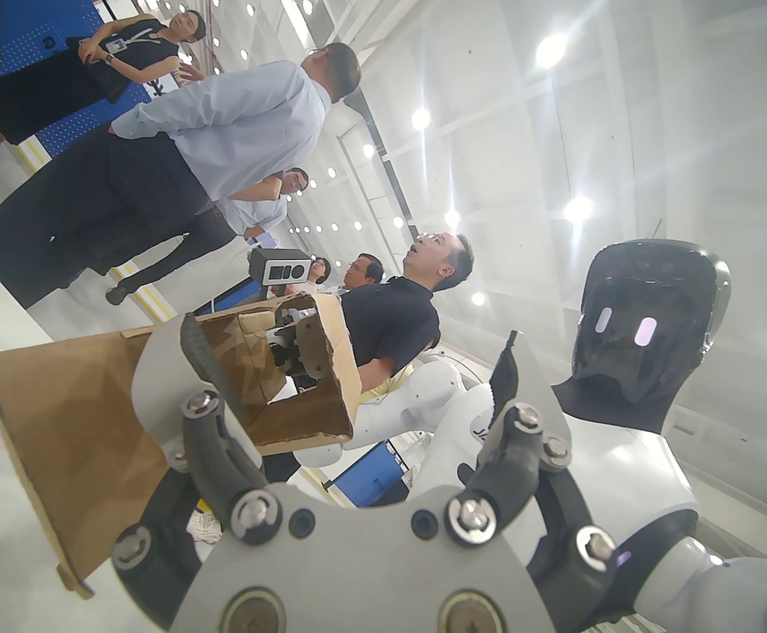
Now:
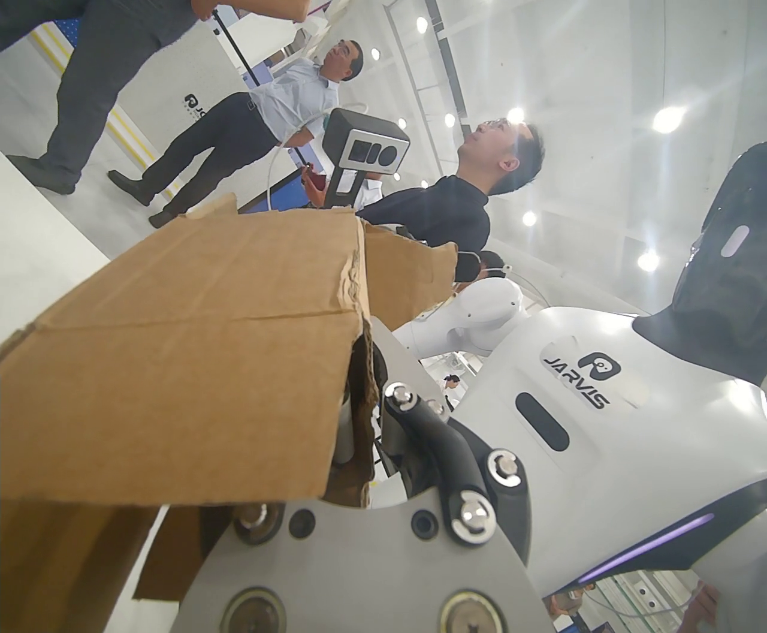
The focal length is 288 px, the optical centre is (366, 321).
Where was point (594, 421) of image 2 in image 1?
hidden
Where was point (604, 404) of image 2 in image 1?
hidden
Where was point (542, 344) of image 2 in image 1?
[471, 418]
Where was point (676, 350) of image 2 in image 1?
[577, 412]
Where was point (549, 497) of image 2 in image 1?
hidden
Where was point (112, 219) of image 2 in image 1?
[75, 317]
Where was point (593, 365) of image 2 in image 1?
hidden
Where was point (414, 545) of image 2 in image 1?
on the gripper
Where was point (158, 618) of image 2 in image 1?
out of view
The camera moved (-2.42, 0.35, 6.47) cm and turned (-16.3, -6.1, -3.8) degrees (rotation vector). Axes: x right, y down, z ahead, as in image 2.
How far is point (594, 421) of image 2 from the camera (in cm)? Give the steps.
Same point in image 1: hidden, so can't triangulate
Estimated depth: about 24.8 cm
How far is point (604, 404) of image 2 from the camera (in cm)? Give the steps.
Same point in image 1: hidden, so can't triangulate
Estimated depth: about 24.9 cm
